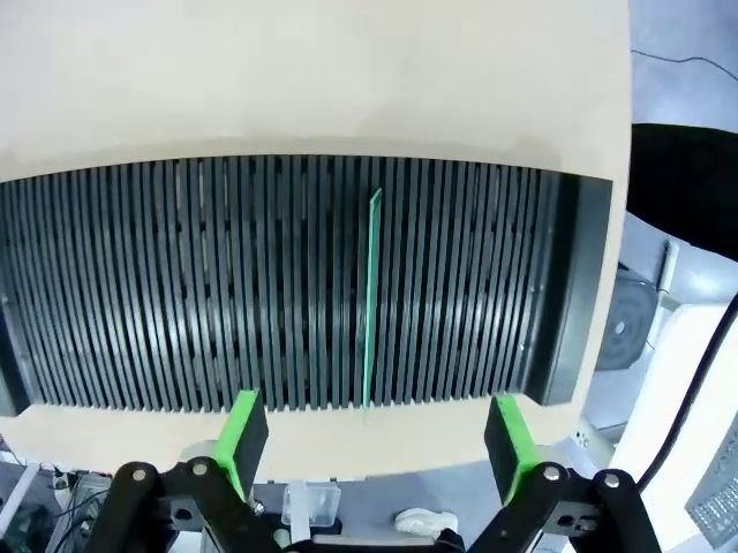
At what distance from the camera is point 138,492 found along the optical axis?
77mm

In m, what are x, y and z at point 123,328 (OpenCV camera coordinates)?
(-0.169, 0.029, 0.250)

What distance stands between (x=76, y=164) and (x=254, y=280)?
157 mm

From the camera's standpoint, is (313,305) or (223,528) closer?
(223,528)

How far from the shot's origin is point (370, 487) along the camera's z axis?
1.532 m

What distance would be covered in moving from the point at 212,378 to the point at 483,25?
0.317 meters

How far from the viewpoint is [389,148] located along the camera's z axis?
10.46 inches

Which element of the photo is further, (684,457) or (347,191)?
(684,457)

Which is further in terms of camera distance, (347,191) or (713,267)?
(713,267)

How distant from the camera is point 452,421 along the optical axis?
1.122 ft

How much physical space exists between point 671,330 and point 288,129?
44.4cm

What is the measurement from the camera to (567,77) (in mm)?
267

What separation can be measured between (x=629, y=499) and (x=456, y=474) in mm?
1707

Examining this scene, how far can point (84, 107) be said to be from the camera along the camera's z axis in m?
0.217

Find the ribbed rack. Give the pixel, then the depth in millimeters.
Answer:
(173, 288), 251 millimeters

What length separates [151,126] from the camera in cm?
23.3

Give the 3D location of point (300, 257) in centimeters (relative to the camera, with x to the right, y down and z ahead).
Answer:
(-4.3, -1.9, 25.6)

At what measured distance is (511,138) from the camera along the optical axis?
0.276m
